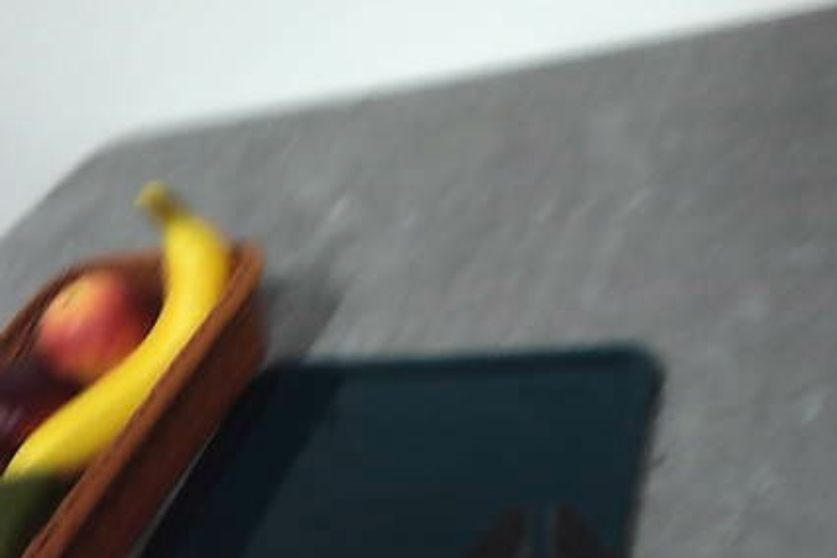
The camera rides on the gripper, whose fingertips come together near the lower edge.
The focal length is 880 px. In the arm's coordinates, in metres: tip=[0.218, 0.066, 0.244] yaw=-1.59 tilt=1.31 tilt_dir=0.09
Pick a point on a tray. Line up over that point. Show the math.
Tray: at (423, 474)
Spot straight below the gripper: below the image
Error right in the image ~ -0.141 m
Error up in the image ~ 0.236 m
Image right, in the arm's axes = (cos(yaw), sin(yaw)) = (cos(-1.59), sin(-1.59)) = (-0.019, -1.000)
Image up, in the arm's axes = (-sin(yaw), cos(yaw)) = (1.000, -0.019)
Move = error right * image right + error up * image up = -0.141 * (-0.019, -1.000) + 0.236 * (1.000, -0.019) = (0.239, 0.137) m
New position = tip + move = (0.218, 0.066) + (0.239, 0.137) = (0.457, 0.203) m
Length of the move = sqrt(0.239**2 + 0.137**2) = 0.275 m
Lined up to begin with (within 0.02 m)? 0.275 >= 0.02, so no
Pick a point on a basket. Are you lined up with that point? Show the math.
Basket: at (69, 505)
Spot straight below the gripper: below the image
Error right in the image ~ -0.300 m
Error up in the image ~ 0.214 m
Image right, in the arm's axes = (cos(yaw), sin(yaw)) = (cos(-1.59), sin(-1.59)) = (-0.019, -1.000)
Image up, in the arm's axes = (-sin(yaw), cos(yaw)) = (1.000, -0.019)
Move = error right * image right + error up * image up = -0.300 * (-0.019, -1.000) + 0.214 * (1.000, -0.019) = (0.220, 0.296) m
New position = tip + move = (0.218, 0.066) + (0.220, 0.296) = (0.438, 0.362) m
Length of the move = sqrt(0.220**2 + 0.296**2) = 0.369 m
Lined up (within 0.02 m)? 0.369 >= 0.02, so no
